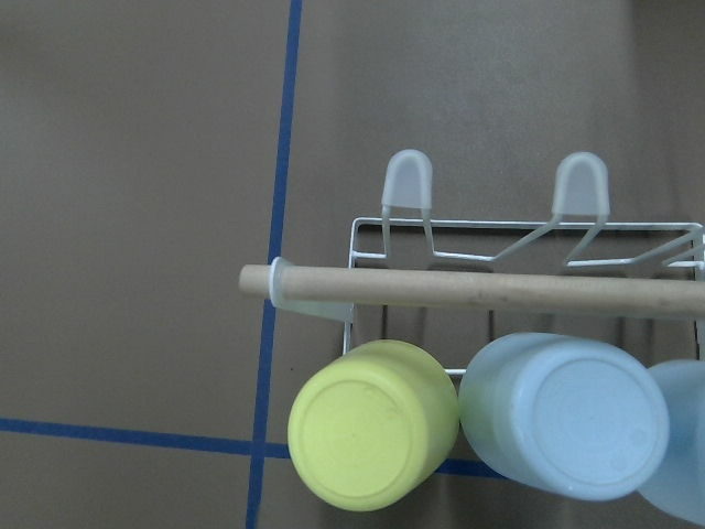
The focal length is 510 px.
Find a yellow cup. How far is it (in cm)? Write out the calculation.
Position in the image: (372, 439)
Opposite edges: (331, 362), (414, 487)
Size in pixels = sqrt((414 - 331)^2 + (487 - 362)^2) = 150 px
Real size ≈ 5.7 cm
Distance from the camera = focal length * real size / size in pixels = 510 * 5.7 / 150 = 19.4 cm
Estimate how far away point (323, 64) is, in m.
0.405
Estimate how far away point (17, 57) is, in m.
0.463
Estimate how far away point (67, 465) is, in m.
0.389
